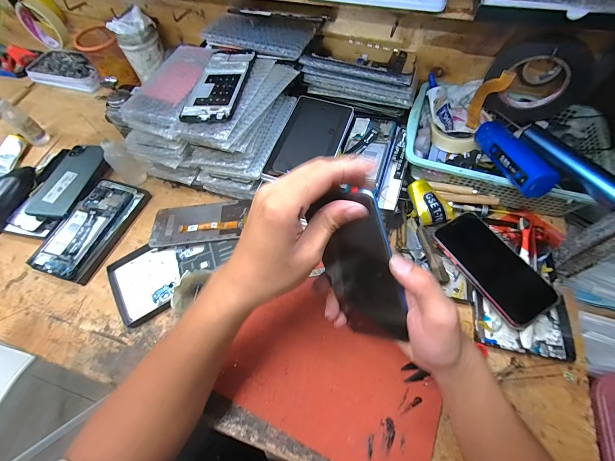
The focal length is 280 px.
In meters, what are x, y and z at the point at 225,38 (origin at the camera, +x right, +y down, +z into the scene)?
(-0.130, -0.303, 0.449)

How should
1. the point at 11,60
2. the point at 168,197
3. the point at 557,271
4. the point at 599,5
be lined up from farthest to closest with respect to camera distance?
the point at 11,60 → the point at 168,197 → the point at 557,271 → the point at 599,5

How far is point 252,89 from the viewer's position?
0.39 m

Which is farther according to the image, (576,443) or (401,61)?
(401,61)

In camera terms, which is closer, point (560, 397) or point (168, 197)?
point (560, 397)

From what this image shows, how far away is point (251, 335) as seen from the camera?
35.8 centimetres

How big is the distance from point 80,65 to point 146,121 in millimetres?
438

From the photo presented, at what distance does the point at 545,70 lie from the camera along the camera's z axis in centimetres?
41.6

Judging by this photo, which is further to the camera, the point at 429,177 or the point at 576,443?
the point at 429,177

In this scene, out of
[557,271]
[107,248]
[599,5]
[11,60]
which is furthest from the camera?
[11,60]

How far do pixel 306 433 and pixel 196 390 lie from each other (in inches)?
5.25

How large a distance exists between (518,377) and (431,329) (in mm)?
190

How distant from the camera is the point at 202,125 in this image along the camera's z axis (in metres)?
0.36

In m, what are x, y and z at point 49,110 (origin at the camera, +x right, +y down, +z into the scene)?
(-0.567, -0.265, 0.625)

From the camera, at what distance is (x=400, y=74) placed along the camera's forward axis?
41.7cm

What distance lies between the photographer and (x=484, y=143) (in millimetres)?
406

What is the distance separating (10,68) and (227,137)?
0.74 m

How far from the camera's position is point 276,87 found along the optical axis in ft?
1.31

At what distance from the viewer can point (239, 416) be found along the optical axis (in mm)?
320

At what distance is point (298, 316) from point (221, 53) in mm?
402

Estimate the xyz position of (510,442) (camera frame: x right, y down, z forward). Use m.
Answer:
(0.167, 0.175, 0.234)

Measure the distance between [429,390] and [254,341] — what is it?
210mm

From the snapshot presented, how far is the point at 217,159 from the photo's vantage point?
406 mm
